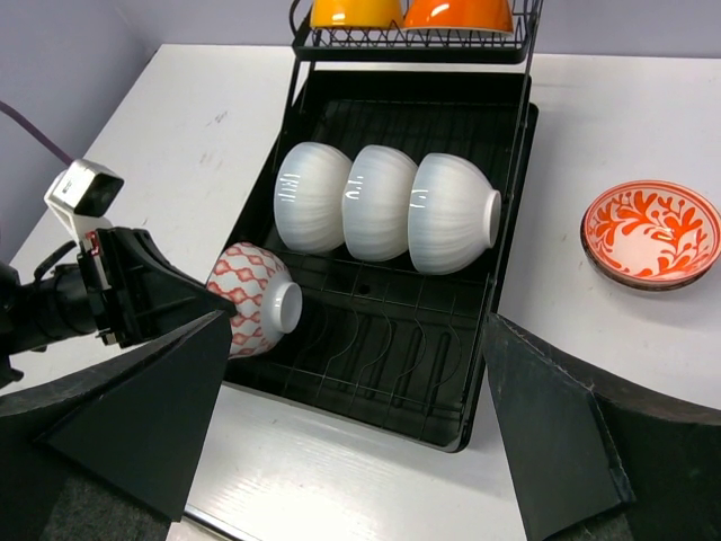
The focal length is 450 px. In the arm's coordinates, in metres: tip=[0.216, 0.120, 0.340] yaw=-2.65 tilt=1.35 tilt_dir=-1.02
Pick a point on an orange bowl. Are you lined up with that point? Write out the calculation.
Orange bowl: at (649, 231)
Going straight down, the gripper lands at: (449, 430)
Gap right in the picture ~ 0.219 m
Gap up in the picture ~ 0.191 m
Picture right, in the arm's axes = (cos(yaw), sin(yaw)) = (cos(-2.65), sin(-2.65)) = (-0.882, -0.472)
Picture up, in the arm's axes = (-sin(yaw), cos(yaw)) = (0.472, -0.882)
Move = gap right * picture right + gap up * picture up = 0.219 * (-0.882, -0.472) + 0.191 * (0.472, -0.882) = (-0.103, -0.272) m
Target = tip + move = (0.216, 0.120) + (-0.103, -0.272) = (0.113, -0.152) m
Distance to move = sqrt((-0.103)**2 + (-0.272)**2) = 0.291 m
Lined up (within 0.02 m)? 0.291 >= 0.02, so no
